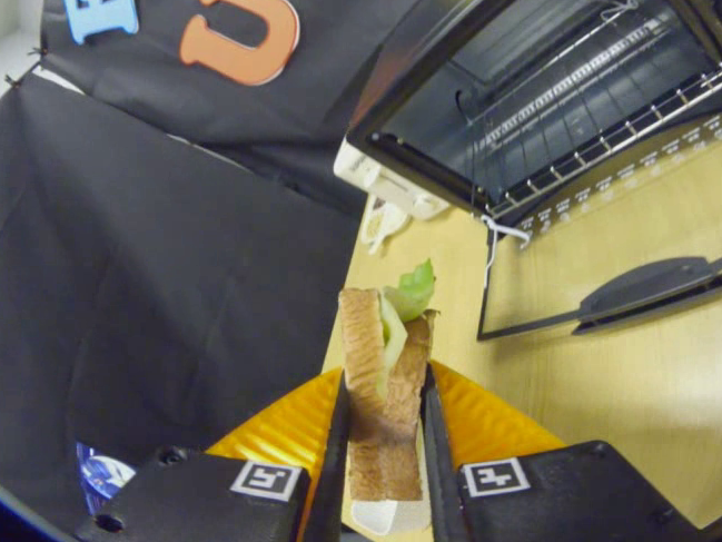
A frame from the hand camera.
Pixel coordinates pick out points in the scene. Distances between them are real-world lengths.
**Question:** Calculate the distance from pixel (356,423) to pixel (549,390). Round it. Reply in plain English.
**Answer:** Straight line: 7 inches.

**Question:** What is the distance between the camera and pixel (549,390)? Round it. Reply in plain English.
**Answer:** 9 inches, roughly.

**Question:** Which one is closer to the lens, pixel (327,423) or pixel (323,243), in this image? Reply in plain English.
**Answer:** Going with pixel (327,423).

**Question:** distance camera pixel (378,401)
Round it. Reply in plain English.
**Answer:** I'd estimate 5 inches.

**Question:** Please compute the straight-line distance between pixel (378,401) and pixel (323,243). Round it. Reply in plain English.
**Answer:** Roughly 36 inches.

**Question:** Estimate the camera's range to pixel (92,348). Round it. Reply in plain English.
**Answer:** 28 inches from the camera.

**Question:** How far does the camera sit from pixel (286,304)? Round it. Reply in plain English.
**Answer:** Depth: 37 inches.

**Question:** If I'm looking through this camera, how far away is pixel (356,423)? Round it. Reply in plain English.
**Answer:** About 5 inches.

